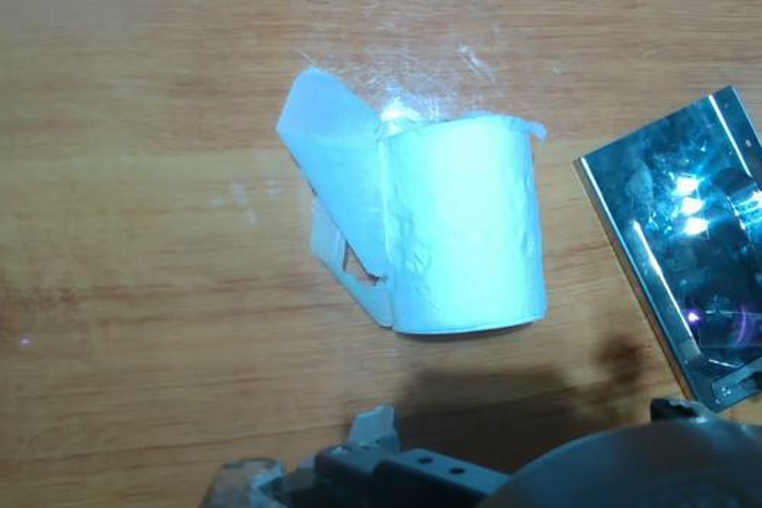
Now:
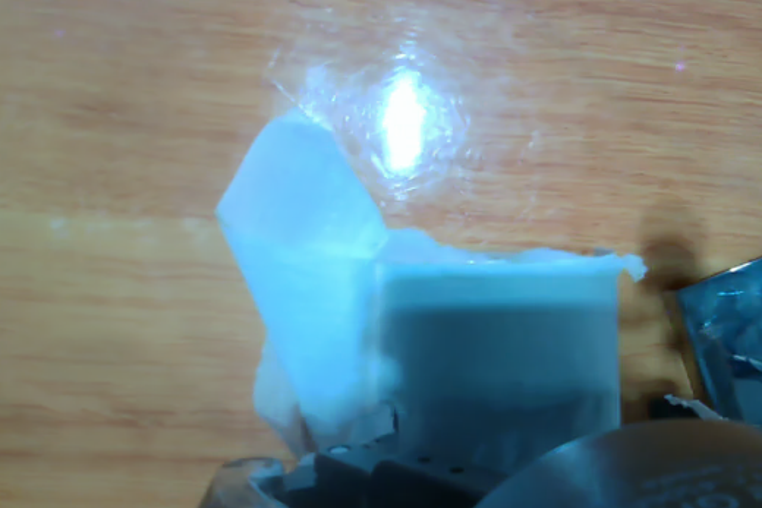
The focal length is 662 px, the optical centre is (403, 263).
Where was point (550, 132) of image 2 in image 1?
[485, 65]
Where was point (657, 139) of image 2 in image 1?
[556, 62]
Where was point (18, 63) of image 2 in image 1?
[136, 60]
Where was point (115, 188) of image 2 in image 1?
[205, 134]
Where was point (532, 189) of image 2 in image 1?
[478, 104]
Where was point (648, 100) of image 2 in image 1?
[547, 37]
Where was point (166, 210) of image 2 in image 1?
[239, 144]
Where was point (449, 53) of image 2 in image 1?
[413, 22]
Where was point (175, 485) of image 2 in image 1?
[262, 329]
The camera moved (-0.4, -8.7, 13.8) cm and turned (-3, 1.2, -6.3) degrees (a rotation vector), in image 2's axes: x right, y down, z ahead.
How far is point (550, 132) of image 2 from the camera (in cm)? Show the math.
In image 1: (485, 65)
Lens distortion: small
Without the rotation = (485, 65) rotated by (3, -1.2, 6.3) degrees = (496, 37)
Parallax in y = 37 - 132 = -95 px
Pixels from centre = 37 - 263 = -226 px
Depth = (focal length * move down - pixels from centre * move ahead) / parallax = (662 * (-8.7) - (-226) * 13.8) / (-95) = (-5759.4 - (-3118.8)) / (-95) = -2640.6 / (-95) = 27.8 cm
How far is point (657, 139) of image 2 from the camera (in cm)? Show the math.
In image 1: (556, 62)
Lens distortion: small
Without the rotation = (556, 62) rotated by (3, -1.2, 6.3) degrees = (567, 42)
Parallax in y = 42 - 139 = -97 px
Pixels from centre = 42 - 263 = -221 px
Depth = (focal length * move down - pixels from centre * move ahead) / parallax = (662 * (-8.7) - (-221) * 13.8) / (-97) = (-5759.4 - (-3049.8)) / (-97) = -2709.6 / (-97) = 27.9 cm
